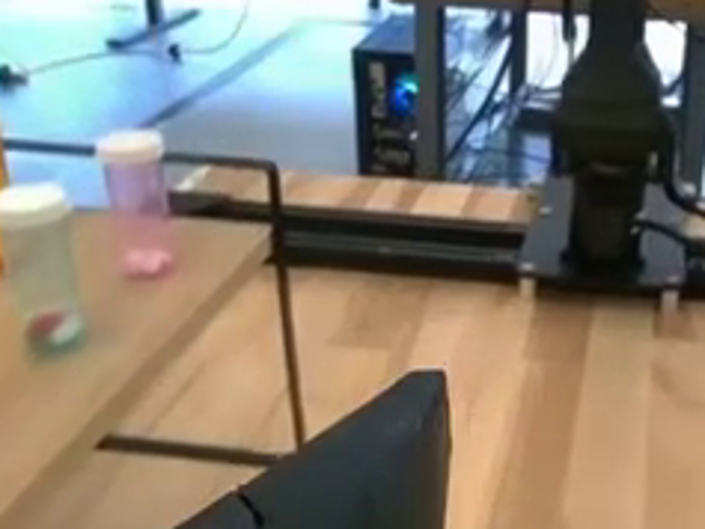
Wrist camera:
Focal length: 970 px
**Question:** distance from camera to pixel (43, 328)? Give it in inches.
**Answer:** approx. 15.5 inches

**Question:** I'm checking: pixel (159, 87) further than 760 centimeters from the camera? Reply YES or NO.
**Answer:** NO

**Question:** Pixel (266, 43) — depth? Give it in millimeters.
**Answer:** approx. 4406 millimeters

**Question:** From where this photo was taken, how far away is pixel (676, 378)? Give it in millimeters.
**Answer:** approx. 612 millimeters

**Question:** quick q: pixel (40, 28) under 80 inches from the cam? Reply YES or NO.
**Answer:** NO

